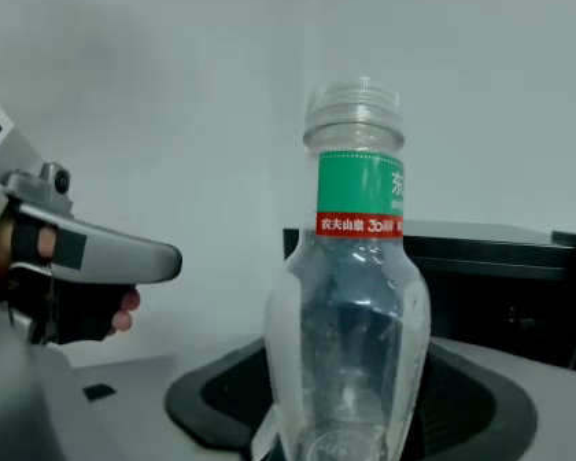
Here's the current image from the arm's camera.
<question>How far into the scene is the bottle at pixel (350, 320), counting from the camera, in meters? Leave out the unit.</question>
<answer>0.054</answer>
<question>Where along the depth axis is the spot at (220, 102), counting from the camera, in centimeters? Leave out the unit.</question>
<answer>55.2</answer>
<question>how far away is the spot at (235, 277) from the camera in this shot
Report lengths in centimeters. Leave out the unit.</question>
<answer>63.1</answer>
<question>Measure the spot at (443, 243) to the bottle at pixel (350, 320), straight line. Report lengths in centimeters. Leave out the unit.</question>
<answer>16.2</answer>
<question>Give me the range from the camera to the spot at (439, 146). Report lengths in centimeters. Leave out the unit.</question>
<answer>39.5</answer>
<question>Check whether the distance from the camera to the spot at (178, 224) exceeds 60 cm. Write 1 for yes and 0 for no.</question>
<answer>0</answer>
